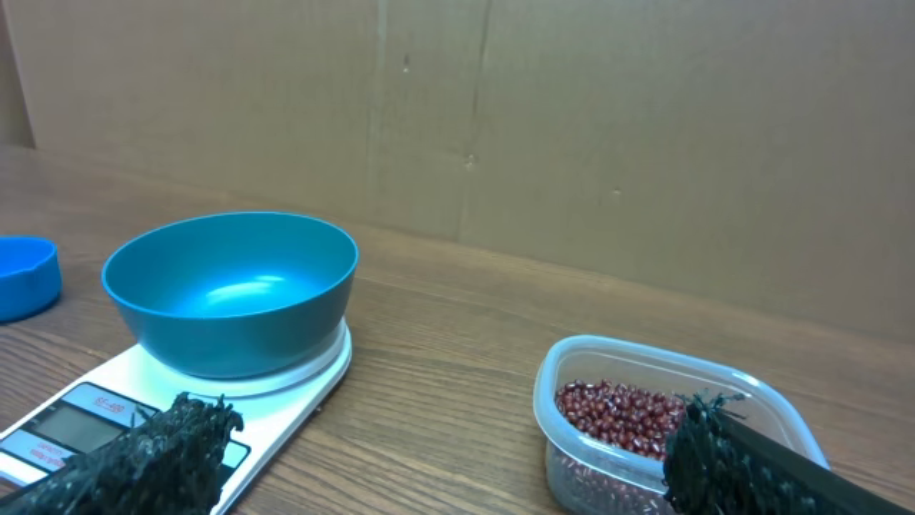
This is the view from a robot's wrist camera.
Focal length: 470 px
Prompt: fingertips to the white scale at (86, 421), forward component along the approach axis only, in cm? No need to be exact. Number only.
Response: 15

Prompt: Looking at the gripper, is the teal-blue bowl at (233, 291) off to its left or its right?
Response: left

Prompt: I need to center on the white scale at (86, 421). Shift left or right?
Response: left

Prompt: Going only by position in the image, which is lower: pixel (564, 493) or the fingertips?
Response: pixel (564, 493)

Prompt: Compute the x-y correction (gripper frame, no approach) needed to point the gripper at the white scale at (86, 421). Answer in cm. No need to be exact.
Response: left 23, down 14

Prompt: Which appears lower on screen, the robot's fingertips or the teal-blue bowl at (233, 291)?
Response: the robot's fingertips

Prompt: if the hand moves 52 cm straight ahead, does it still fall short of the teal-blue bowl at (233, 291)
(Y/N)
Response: N

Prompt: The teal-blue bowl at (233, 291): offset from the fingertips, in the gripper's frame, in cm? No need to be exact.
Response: left 19, down 12, forward 27

